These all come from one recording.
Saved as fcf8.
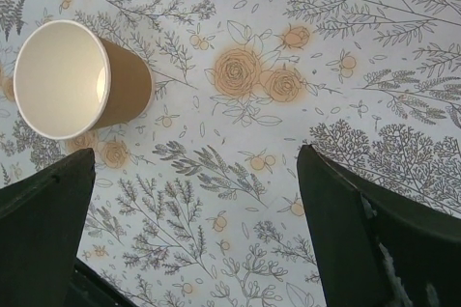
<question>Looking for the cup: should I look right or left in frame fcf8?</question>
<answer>left</answer>
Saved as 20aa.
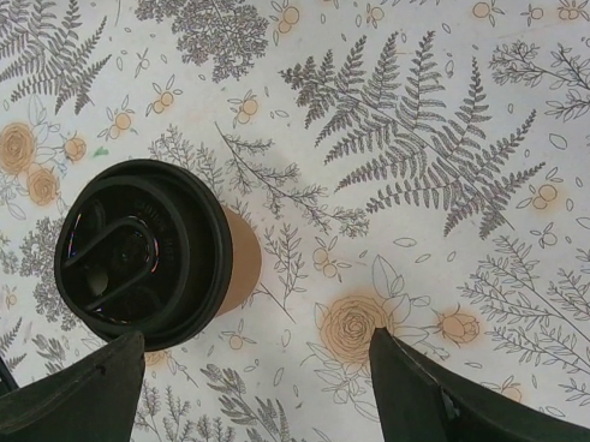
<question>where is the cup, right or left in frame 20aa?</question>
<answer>left</answer>
